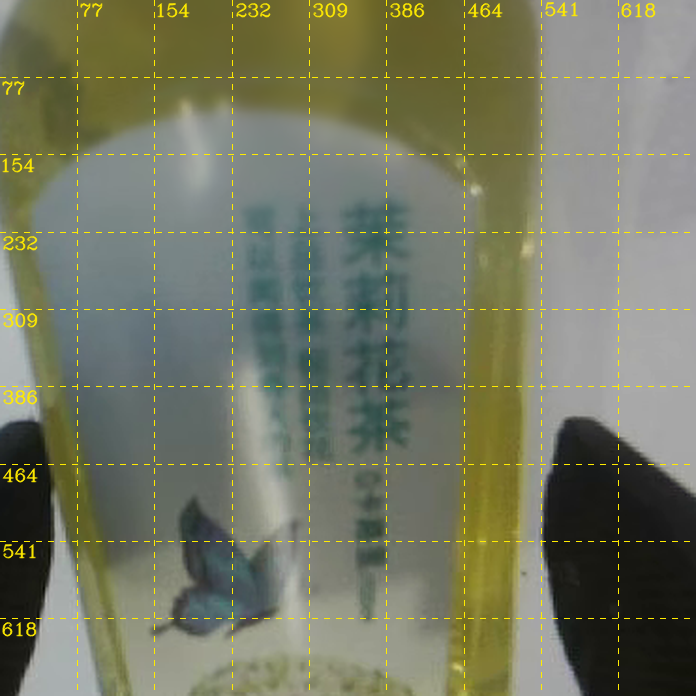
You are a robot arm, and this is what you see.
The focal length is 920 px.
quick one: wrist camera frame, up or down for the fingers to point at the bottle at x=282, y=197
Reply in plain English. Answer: Up from the camera's view.
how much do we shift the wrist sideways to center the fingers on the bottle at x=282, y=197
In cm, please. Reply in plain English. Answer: Something like 0.2 centimetres left.
